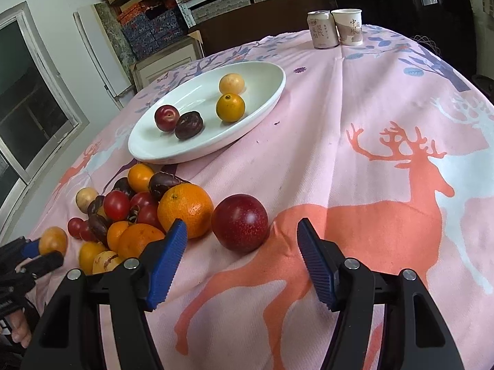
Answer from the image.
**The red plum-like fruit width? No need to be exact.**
4 cm

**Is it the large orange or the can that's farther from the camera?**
The can

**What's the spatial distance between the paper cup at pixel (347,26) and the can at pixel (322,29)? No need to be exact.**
6 cm

